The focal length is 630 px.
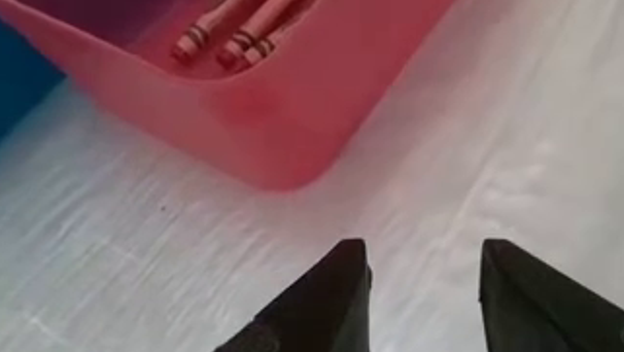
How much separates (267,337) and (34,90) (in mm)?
218

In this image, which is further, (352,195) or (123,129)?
(123,129)

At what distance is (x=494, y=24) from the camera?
235mm

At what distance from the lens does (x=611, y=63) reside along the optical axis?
21.3cm

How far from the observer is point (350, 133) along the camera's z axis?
216 mm

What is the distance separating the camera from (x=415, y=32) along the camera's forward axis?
8.92 inches

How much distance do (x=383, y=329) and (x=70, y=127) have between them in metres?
0.149

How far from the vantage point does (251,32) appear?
0.248 meters

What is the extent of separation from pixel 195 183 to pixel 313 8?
0.087 metres

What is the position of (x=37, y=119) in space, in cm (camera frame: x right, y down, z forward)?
(-10.8, -2.3, 25.9)

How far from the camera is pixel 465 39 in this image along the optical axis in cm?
23.4

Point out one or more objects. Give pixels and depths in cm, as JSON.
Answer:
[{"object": "red tray", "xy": [263, 20], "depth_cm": 25.1}]

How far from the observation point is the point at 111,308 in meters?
0.203

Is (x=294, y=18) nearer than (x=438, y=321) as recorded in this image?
No

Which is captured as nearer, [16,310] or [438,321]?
[438,321]

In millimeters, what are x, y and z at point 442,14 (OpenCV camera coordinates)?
(51, -63, 242)

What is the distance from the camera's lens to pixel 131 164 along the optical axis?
0.235 metres

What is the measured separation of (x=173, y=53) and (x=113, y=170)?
0.054 meters
